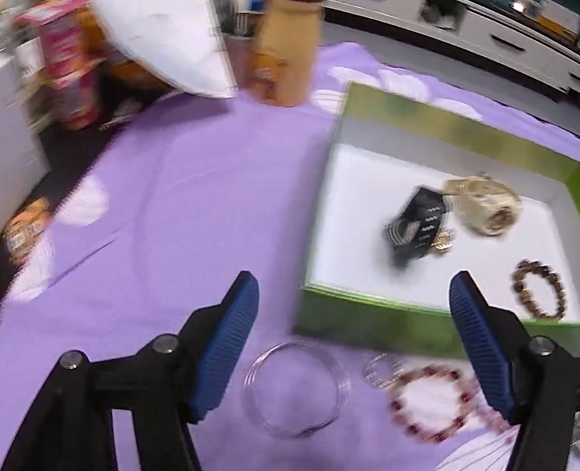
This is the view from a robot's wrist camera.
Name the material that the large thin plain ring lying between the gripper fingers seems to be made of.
Silver-colored metal
Which is the more faraway one, point (513,102) or the purple cloth near (183,194)?
point (513,102)
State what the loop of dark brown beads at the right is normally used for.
Wearing on the wrist as jewelry
For point (167,87) and point (326,28), which is farther from the camera?
point (326,28)
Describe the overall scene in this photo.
A robot gripper with two dark fingers reaches over a table covered by a purple cloth with white patches. An open box with a white interior and green sides holds a few small items, including a beaded bracelet, while more jewelry lies on the cloth in front of it. Blurry containers and other clutter stand in the background.
